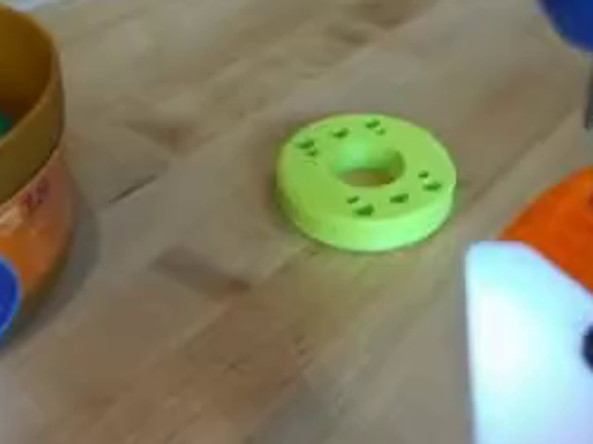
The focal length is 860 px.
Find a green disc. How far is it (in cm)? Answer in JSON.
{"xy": [362, 164], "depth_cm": 43.4}
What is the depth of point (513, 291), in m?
0.127
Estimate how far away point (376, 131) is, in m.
0.445
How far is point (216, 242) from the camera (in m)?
0.397
